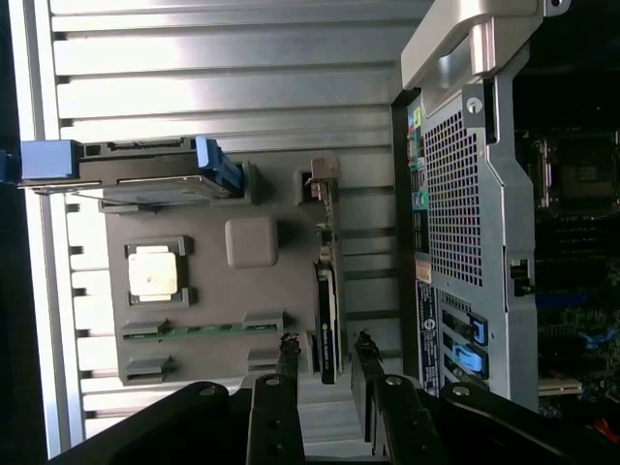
[request] I need to know which is nearer the camera, the upright gpu located at column 328, row 310 or pixel column 524, row 235.
[reply] pixel column 524, row 235
[request] Let me know the depth of pixel column 465, row 70. Use centimetres.
[reply] 21.9 cm
[request] Find the distance between pixel column 238, row 60 and the upright gpu located at column 328, row 310. Use centimetres.
[reply] 24.4 cm
[request] Depth of pixel column 238, row 60 from the viewer? Use centimetres.
[reply] 35.5 cm
